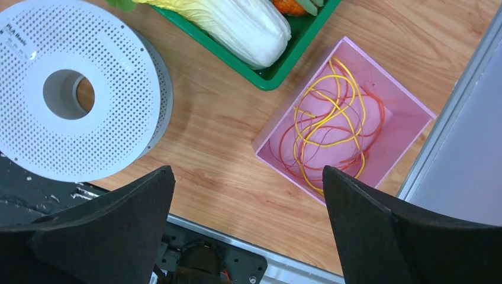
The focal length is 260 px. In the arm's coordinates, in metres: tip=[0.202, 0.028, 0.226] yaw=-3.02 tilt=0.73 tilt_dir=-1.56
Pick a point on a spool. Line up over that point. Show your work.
Spool: at (67, 42)
Spot straight below the gripper: (231, 130)
Error right in the image ≈ -0.173 m
Error up in the image ≈ 0.105 m
Image right, in the arm's axes = (cos(yaw), sin(yaw)) = (cos(-3.02), sin(-3.02)) = (-0.993, -0.121)
Image up, in the arm's axes = (-sin(yaw), cos(yaw)) = (0.121, -0.993)
Move = error right × image right + error up × image up = -0.173 × (-0.993, -0.121) + 0.105 × (0.121, -0.993) = (0.184, -0.083) m
Target = tip + move = (0.202, 0.028) + (0.184, -0.083) = (0.386, -0.055) m
Distance to move = √(0.184² + (-0.083)²) = 0.202 m
Lined up already (within 0.02 m)? 0.202 ≥ 0.02, so no
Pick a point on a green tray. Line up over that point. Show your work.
Green tray: at (267, 78)
Spot straight below the gripper: (231, 130)
Error right in the image ≈ 0.042 m
Error up in the image ≈ 0.067 m
Image right, in the arm's axes = (cos(yaw), sin(yaw)) = (cos(-3.02), sin(-3.02)) = (-0.993, -0.121)
Image up, in the arm's axes = (-sin(yaw), cos(yaw)) = (0.121, -0.993)
Move = error right × image right + error up × image up = 0.042 × (-0.993, -0.121) + 0.067 × (0.121, -0.993) = (-0.034, -0.072) m
Target = tip + move = (0.202, 0.028) + (-0.034, -0.072) = (0.168, -0.044) m
Distance to move = √((-0.034)² + (-0.072)²) = 0.080 m
Lined up already (within 0.02 m)? 0.080 ≥ 0.02, so no
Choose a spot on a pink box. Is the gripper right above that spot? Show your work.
Pink box: at (408, 116)
Spot straight below the gripper: (231, 130)
Error right in the image ≈ 0.236 m
Error up in the image ≈ 0.020 m
Image right, in the arm's axes = (cos(yaw), sin(yaw)) = (cos(-3.02), sin(-3.02)) = (-0.993, -0.121)
Image up, in the arm's axes = (-sin(yaw), cos(yaw)) = (0.121, -0.993)
Move = error right × image right + error up × image up = 0.236 × (-0.993, -0.121) + 0.020 × (0.121, -0.993) = (-0.232, -0.048) m
Target = tip + move = (0.202, 0.028) + (-0.232, -0.048) = (-0.030, -0.020) m
Distance to move = √((-0.232)² + (-0.048)²) = 0.237 m
Lined up (within 0.02 m)? 0.237 ≥ 0.02, so no
